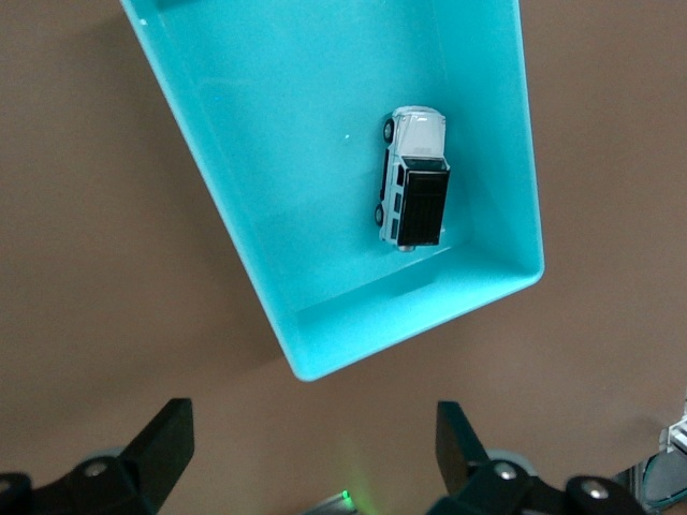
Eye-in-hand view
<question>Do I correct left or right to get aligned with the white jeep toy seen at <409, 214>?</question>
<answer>right</answer>
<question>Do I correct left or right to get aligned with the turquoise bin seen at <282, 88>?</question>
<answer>left</answer>
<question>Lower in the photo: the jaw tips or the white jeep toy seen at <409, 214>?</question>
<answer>the jaw tips</answer>
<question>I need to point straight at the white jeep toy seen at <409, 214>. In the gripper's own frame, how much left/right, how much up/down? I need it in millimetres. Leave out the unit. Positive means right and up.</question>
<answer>(70, 75)</answer>
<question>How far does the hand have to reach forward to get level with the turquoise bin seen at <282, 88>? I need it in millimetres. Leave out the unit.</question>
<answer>213</answer>
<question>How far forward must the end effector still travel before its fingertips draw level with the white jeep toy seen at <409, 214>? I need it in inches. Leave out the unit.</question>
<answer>9</answer>
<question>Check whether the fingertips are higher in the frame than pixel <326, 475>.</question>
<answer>yes</answer>
